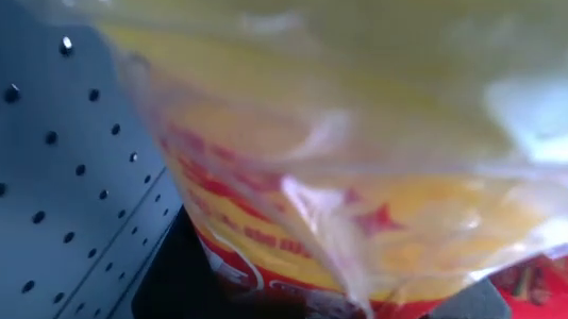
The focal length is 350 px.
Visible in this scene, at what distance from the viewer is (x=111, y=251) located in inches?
7.51

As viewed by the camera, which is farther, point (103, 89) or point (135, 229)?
point (135, 229)

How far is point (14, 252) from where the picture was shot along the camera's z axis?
5.09 inches

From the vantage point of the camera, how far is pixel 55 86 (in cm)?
12.3

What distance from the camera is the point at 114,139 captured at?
164 mm

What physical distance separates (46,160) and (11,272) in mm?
46

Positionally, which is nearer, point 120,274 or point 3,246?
point 3,246

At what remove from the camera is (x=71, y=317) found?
7.00 inches

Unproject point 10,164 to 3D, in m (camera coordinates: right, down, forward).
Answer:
(-0.093, 0.002, 0.116)

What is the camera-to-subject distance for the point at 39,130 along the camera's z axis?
122 mm

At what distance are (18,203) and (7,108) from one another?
0.037m

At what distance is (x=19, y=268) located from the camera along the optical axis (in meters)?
0.134

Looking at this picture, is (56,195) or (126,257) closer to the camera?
(56,195)

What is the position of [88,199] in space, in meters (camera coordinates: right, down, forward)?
(-0.090, 0.018, 0.159)

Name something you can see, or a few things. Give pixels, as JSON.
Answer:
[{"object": "yellow lid", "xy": [356, 120]}]

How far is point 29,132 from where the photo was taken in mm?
118

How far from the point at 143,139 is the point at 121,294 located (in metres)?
0.104

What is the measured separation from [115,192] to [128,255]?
2.07 inches
